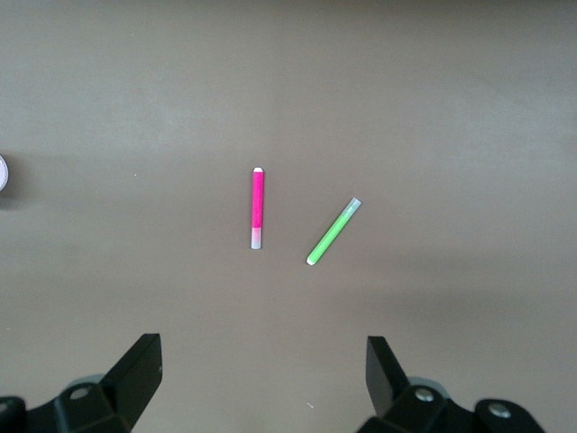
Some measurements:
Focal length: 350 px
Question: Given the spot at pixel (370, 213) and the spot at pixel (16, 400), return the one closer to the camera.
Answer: the spot at pixel (16, 400)

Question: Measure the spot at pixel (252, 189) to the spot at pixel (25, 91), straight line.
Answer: 40.3 centimetres

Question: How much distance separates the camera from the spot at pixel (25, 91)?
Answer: 56.4 centimetres

